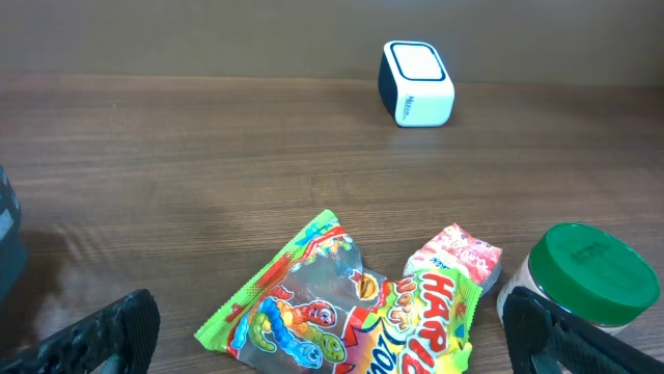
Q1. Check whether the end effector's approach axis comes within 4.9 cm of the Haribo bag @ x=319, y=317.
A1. Nope

